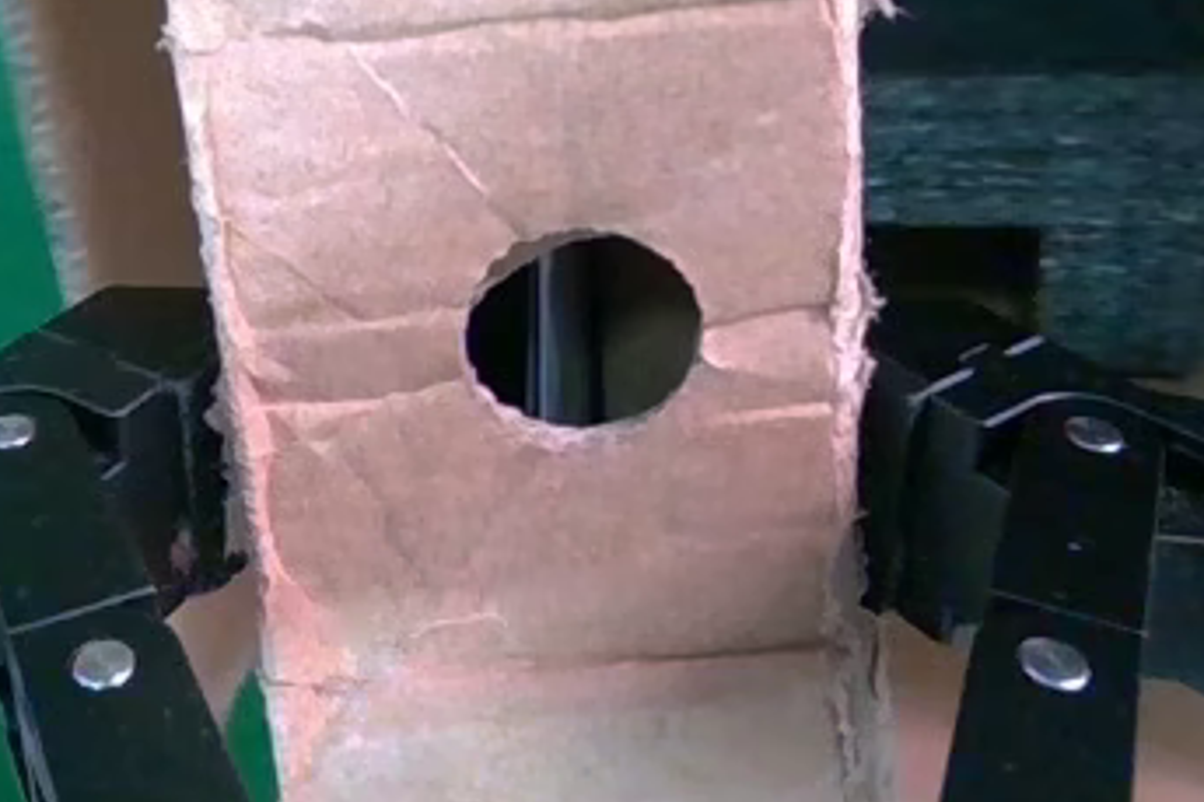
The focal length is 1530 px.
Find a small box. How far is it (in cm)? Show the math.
Pixel: (505, 29)
Endpoints: (184, 115), (860, 102)
Apparent size = √((860 - 184)² + (115 - 102)²) = 676 px
Real size ≈ 5.2 cm
Distance from the camera = focal length × real size / apparent size = 1530 × 5.2 / 676 = 11.8 cm
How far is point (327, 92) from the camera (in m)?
0.118
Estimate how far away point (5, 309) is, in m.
1.354
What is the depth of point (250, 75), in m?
0.118
